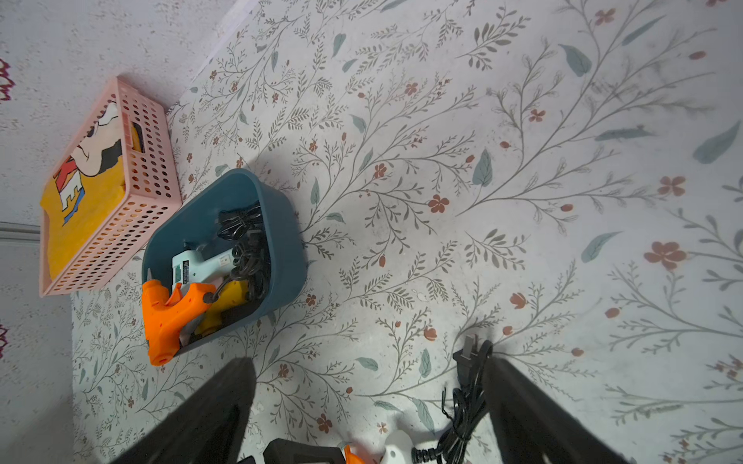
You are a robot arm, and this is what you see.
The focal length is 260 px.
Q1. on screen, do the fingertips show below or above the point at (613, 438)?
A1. above

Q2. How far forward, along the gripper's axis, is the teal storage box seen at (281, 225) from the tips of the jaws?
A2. approx. 20.0 centimeters

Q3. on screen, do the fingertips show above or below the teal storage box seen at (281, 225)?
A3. below

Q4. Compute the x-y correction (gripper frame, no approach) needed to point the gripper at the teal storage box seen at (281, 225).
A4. left by 10.0 centimeters, then down by 4.1 centimeters

